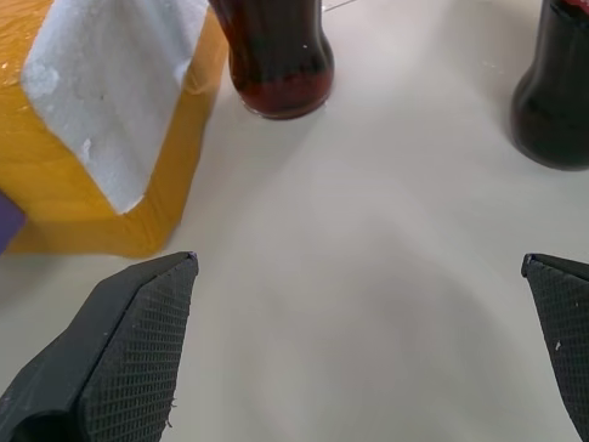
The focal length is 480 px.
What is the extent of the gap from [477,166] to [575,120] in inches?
1.76

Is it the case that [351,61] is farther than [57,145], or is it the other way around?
[351,61]

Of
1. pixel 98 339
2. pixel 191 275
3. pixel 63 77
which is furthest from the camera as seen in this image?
pixel 63 77

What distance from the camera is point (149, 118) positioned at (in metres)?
0.207

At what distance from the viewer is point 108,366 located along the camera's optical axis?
0.064 meters

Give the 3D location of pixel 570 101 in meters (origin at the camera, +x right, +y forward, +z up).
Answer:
(0.112, 0.190, 0.049)

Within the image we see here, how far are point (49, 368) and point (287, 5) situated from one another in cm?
18.5

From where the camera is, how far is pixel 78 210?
0.655 ft

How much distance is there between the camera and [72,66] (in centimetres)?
16.1

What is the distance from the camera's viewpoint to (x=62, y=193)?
0.623 ft

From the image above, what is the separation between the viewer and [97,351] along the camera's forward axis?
0.210 ft

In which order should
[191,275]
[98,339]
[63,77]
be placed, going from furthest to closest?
[63,77] > [191,275] > [98,339]

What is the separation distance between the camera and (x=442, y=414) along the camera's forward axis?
16.3 cm

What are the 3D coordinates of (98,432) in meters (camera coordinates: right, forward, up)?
(-0.025, 0.061, -0.027)

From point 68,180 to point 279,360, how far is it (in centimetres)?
10.5

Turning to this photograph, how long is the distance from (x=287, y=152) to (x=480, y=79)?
4.29 inches

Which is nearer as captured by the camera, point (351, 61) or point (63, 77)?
point (63, 77)

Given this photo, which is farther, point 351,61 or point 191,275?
point 351,61

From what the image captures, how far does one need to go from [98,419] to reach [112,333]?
0.012 metres

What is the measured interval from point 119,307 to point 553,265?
80mm

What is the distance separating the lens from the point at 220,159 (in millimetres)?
255

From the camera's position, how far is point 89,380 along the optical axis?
6.1cm

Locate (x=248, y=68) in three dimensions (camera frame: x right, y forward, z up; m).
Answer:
(-0.022, 0.239, 0.075)
